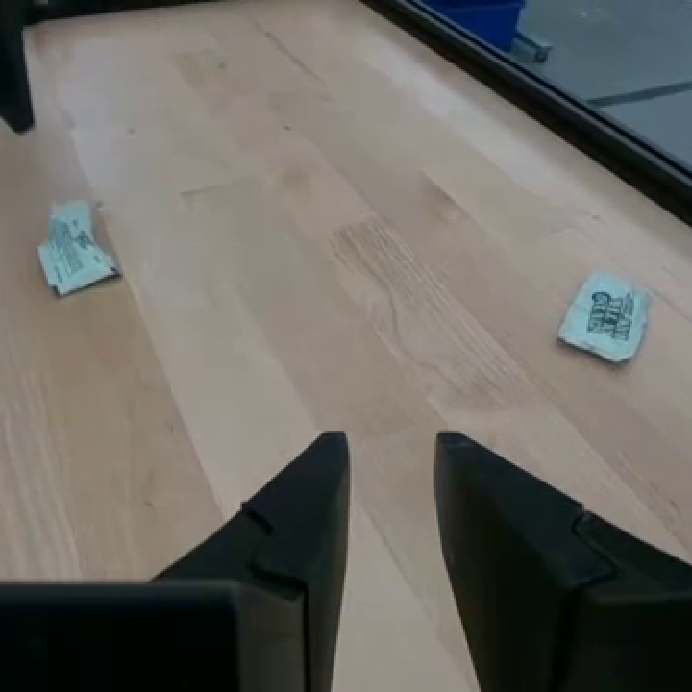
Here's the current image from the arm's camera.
> Advance the TCP 10 in along its approach direction: would it remain short of the thin pale green packet near (608, 310)?
no
> State the lateral offset of the thin pale green packet near (608, 310) with respect to the gripper tips.
right: 4.8 in
